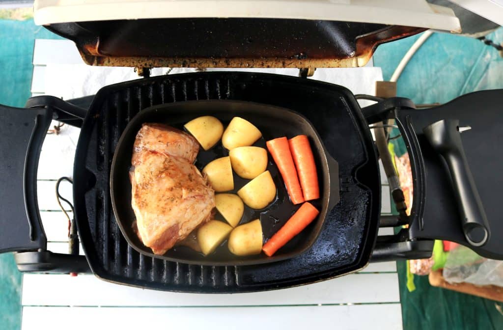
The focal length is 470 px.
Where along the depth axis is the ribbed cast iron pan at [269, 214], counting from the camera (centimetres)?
78.3
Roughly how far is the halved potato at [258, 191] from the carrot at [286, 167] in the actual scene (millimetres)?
62
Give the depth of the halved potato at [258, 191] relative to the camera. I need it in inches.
29.9
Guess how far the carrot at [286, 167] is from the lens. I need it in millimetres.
775
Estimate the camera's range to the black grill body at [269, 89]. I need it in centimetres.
79.5
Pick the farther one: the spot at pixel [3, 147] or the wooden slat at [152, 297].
wooden slat at [152, 297]
